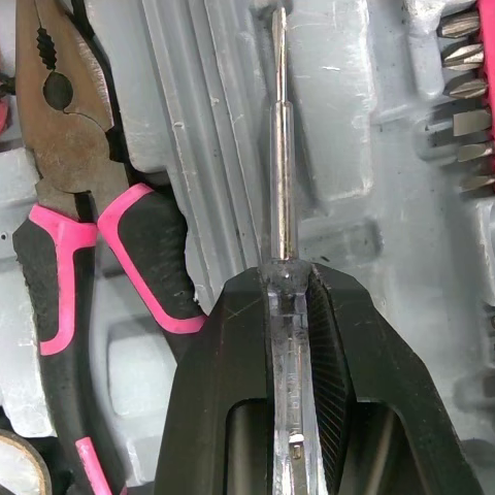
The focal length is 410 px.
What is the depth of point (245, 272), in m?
0.096
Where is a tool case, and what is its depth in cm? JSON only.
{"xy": [440, 255], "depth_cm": 11.3}
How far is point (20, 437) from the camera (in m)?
0.124
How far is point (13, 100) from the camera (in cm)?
11.7
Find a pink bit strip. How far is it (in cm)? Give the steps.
Pixel: (71, 236)
Edges: (62, 215), (72, 337)
Size in pixels = √((72 − 62)² + (337 − 215)²) = 122 px
Physical size ≈ 3.5 cm
Depth = focal length × physical size ÷ size in pixels = 410 × 3.5 ÷ 122 = 11.8 cm
